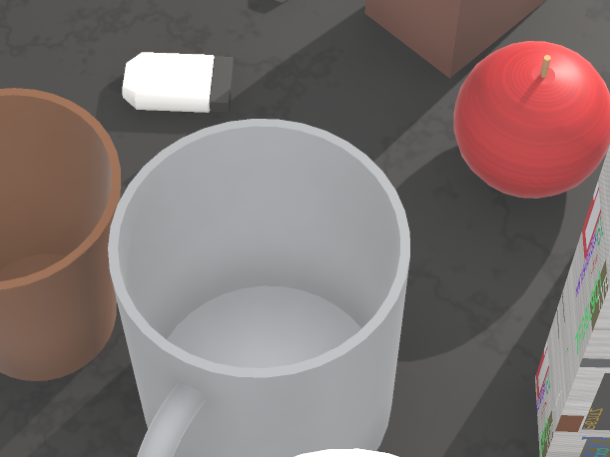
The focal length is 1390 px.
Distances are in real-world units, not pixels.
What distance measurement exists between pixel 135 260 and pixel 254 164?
0.165ft

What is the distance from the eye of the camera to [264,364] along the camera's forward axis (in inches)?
20.06

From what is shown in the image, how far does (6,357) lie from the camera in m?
0.488

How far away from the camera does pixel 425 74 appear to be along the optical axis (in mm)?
585

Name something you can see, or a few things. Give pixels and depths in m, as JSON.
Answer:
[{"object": "plug", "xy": [179, 82], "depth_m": 0.570}, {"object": "cup", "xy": [11, 221], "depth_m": 0.516}, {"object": "mug", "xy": [257, 292], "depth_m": 0.525}]

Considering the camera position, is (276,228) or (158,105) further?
(158,105)

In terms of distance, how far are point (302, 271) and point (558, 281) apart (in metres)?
0.100

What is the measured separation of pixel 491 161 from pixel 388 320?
0.429 ft

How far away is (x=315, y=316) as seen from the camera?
1.705 feet

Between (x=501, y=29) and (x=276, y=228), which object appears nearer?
(x=276, y=228)

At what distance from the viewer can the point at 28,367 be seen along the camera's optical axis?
1.627 feet

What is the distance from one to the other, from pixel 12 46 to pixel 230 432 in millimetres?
240

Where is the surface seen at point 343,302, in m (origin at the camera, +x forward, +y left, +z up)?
(0.516, -0.014, -0.028)

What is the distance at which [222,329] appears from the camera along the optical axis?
1.696ft

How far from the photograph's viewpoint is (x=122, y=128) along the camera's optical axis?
0.571 meters

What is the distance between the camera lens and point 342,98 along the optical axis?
0.579 m

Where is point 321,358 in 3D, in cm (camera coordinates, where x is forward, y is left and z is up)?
(39.6, -0.5, -3.7)
